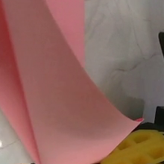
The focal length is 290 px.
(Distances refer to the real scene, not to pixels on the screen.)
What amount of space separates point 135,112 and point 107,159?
0.06m

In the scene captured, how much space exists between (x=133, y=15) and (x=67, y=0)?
59 millimetres

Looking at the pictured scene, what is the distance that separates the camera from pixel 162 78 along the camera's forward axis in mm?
228

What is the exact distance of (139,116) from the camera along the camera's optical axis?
215mm

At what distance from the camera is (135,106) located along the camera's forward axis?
0.21 meters

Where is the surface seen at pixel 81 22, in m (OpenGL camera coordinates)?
(0.000, 0.031, -0.151)

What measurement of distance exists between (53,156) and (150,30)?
10.9 centimetres

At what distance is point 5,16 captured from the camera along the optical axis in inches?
4.70

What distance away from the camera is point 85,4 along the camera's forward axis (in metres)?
0.15

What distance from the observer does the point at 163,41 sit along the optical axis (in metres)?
0.18

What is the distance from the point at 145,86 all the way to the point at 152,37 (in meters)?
0.04

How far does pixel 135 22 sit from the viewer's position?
0.19 metres

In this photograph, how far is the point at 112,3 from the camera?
0.547ft

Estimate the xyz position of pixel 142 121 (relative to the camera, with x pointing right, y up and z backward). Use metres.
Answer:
(0.046, -0.030, -0.220)

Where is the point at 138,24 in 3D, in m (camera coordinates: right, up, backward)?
(0.037, 0.037, -0.189)

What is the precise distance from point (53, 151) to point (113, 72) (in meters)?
0.06

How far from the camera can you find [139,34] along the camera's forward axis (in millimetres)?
192
